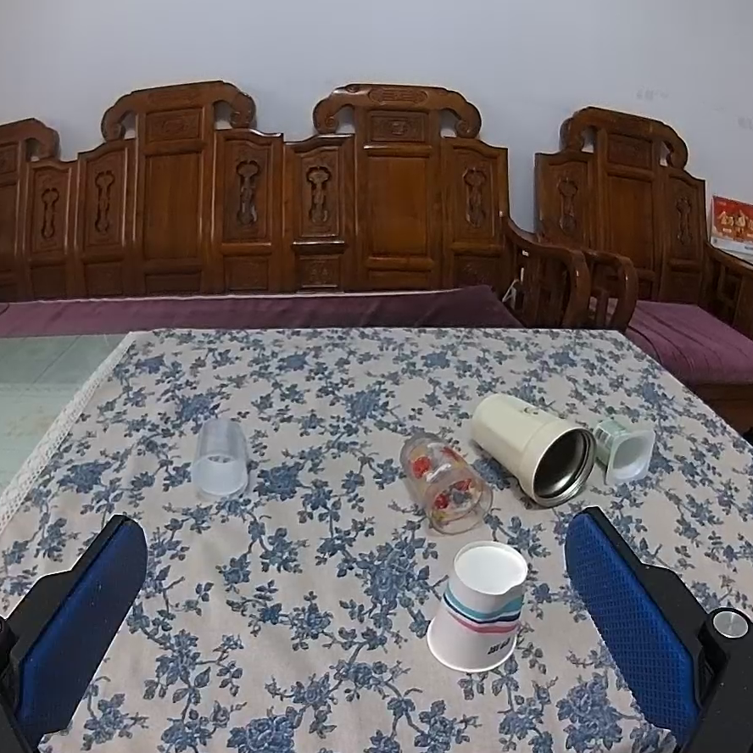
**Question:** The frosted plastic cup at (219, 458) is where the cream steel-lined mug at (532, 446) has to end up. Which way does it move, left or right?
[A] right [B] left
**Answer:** B

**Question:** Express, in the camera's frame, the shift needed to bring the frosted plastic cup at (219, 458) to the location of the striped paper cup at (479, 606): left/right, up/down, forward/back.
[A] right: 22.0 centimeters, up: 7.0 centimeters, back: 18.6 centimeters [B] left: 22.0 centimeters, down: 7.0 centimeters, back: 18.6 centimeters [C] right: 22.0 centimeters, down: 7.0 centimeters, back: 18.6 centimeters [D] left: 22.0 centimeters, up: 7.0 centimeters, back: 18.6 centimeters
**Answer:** C

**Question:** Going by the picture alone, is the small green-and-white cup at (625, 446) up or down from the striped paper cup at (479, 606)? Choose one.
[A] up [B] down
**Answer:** A

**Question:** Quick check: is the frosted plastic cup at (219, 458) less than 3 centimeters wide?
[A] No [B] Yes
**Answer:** A

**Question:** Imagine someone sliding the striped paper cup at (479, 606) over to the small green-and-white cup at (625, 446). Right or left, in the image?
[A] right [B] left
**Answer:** A

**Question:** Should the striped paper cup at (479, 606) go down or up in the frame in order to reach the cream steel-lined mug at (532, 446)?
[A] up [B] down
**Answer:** A

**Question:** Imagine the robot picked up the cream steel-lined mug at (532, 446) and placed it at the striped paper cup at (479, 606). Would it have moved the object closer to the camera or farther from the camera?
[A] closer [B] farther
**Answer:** A

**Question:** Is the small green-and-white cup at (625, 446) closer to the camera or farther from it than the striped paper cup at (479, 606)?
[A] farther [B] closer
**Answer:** A

